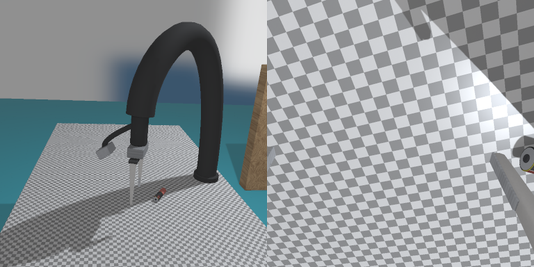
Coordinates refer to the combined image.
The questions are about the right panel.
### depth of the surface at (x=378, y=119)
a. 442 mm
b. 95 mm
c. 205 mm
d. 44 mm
c

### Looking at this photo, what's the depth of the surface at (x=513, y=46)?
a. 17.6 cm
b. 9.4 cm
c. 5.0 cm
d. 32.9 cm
a

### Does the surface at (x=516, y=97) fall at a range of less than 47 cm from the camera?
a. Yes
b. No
a

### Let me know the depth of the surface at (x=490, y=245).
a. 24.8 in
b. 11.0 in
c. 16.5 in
b

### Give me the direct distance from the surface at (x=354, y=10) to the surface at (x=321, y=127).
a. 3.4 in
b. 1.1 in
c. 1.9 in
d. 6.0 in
a

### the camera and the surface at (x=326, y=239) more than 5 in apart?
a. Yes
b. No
a

